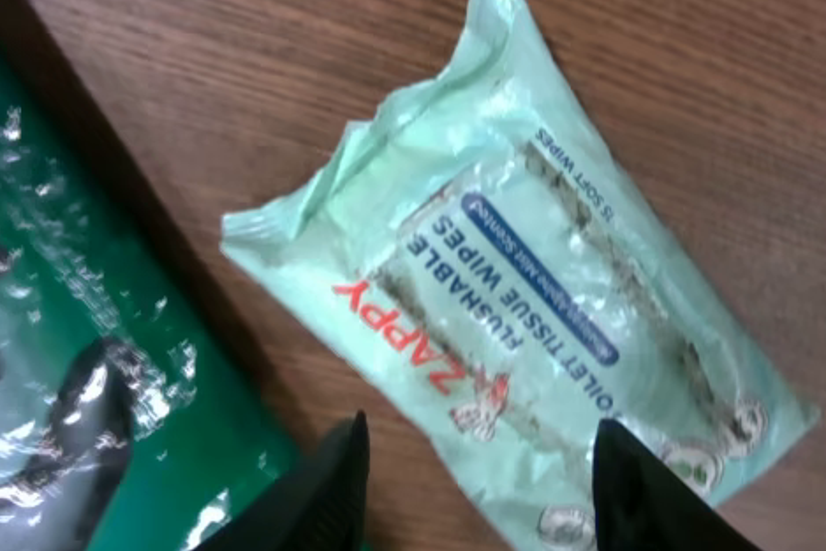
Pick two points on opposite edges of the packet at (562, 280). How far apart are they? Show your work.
Physical span: about 7.5 cm
Endpoints: (414, 420), (645, 203)
Span in pixels = sqrt((645 - 414)^2 + (420 - 203)^2) = 317 px
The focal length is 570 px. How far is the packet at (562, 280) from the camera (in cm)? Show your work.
Depth = focal length * physical span / span in pixels = 570 * 7.5 / 317 = 13.5 cm
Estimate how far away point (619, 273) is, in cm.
13.4
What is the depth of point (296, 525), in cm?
6.1
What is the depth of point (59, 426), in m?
0.117
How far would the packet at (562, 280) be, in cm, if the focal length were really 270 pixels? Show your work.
Depth = focal length * physical span / span in pixels = 270 * 7.5 / 317 = 6.4 cm
